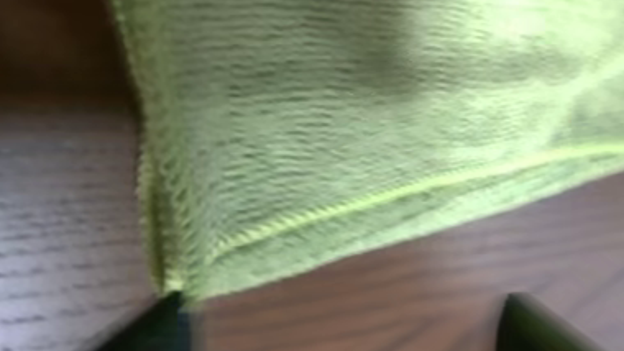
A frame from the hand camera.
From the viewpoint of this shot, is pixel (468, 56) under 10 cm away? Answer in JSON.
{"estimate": false}
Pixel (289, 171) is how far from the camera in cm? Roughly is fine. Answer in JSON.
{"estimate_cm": 13}
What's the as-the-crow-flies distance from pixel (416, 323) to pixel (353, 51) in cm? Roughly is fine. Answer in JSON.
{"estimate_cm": 13}
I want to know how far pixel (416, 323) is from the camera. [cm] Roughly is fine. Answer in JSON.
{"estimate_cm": 22}
